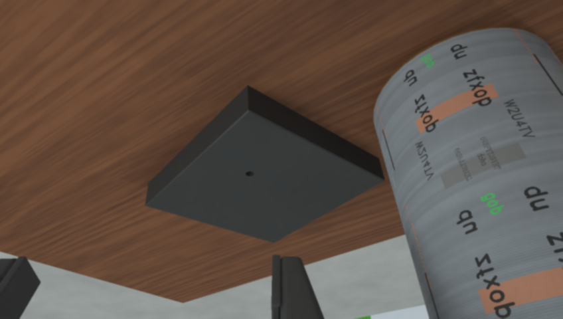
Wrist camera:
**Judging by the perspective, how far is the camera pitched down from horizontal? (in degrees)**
About 36 deg.

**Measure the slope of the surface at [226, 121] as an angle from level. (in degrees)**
About 90 deg.

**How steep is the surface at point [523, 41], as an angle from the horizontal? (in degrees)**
About 90 deg.

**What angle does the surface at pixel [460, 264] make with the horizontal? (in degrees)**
About 90 deg.

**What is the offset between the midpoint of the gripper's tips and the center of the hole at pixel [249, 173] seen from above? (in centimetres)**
About 6 cm.

